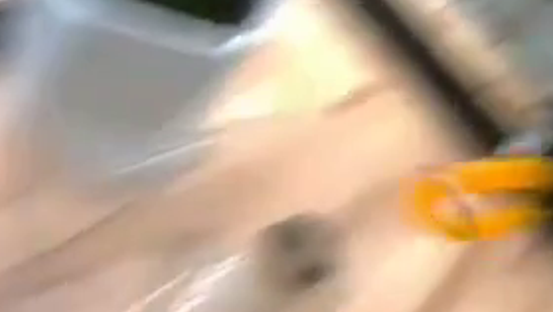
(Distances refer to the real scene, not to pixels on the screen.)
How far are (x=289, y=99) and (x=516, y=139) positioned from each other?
277 millimetres

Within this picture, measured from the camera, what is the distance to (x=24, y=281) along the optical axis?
0.366 meters

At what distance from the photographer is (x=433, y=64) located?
26.80 inches

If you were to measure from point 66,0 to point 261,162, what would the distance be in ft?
0.653

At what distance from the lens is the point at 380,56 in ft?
2.124

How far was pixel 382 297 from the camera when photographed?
47.1cm

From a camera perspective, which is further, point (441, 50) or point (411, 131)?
point (441, 50)

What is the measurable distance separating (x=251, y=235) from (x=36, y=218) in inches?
5.28

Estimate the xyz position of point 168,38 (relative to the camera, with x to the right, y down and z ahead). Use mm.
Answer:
(-50, -55, 332)

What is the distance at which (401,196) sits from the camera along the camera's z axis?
21.45 inches

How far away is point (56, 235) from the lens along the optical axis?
1.279ft

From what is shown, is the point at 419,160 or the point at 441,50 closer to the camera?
the point at 419,160

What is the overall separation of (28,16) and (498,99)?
488mm

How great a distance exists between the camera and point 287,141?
0.519 meters

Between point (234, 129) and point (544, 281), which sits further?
point (544, 281)

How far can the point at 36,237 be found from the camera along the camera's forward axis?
38.4 centimetres

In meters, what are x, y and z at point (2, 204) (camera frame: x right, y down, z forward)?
(-0.150, 0.029, 0.388)

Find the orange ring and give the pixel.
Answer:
(492, 196)
